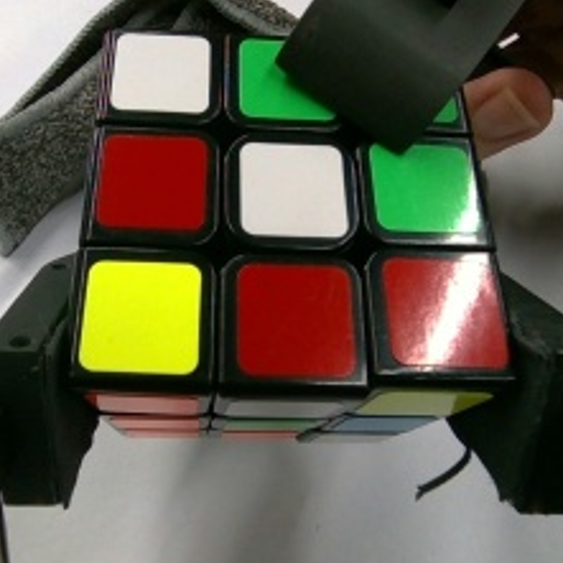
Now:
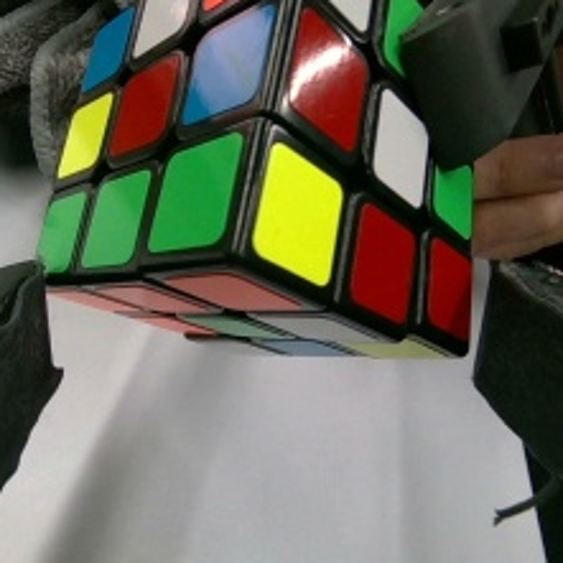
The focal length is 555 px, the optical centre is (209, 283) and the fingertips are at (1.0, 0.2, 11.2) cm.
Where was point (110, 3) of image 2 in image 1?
[204, 2]
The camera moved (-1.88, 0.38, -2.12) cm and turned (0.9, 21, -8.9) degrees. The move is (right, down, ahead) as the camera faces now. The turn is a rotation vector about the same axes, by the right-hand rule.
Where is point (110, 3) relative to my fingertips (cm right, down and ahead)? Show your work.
Same point in image 1: (204, 2)
Lens distortion: small
Without the rotation = (204, 2) rotated by (-0.9, -21, 8.9) degrees = (39, -17)
Shift in x = 39 - 110 = -71 px
Pixels from centre = 39 - 209 = -170 px
Depth = (focal length * move right - pixels from centre * move ahead) / shift = (555 * (-1.88) - (-170) * (-2.12)) / (-71) = (-1043.4 - 360.4) / (-71) = -1403.8 / (-71) = 19.8 cm
Right of the camera = (x - centre x) * depth / focal length = (110 - 209) * 19.8 / 555 = -3.5 cm
Down from the camera = (y - centre y) * depth / focal length = (3 - 283) * 19.8 / 555 = -10.0 cm
From the fingertips = (right, down, depth) - fingertips = (-3.5, -10.0, 19.8) - (1.0, 0.2, 11.2) = (-4.5, -10.2, 8.6) cm
Between the fingers? no
